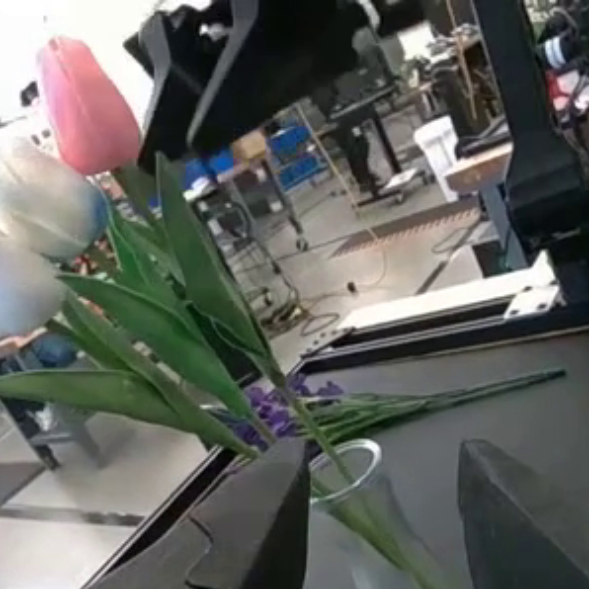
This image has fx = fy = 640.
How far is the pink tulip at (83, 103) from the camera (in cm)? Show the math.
True size ~ 2.6 cm
Opposite edges: (49, 115), (120, 91)
Size in the image = sqrt((120 - 49)**2 + (115 - 91)**2) = 75 px
Depth = focal length * true size / size in the image = 640 * 2.6 / 75 = 22.2 cm
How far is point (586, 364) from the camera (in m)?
0.563
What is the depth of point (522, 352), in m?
0.635
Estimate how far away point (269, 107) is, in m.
0.274
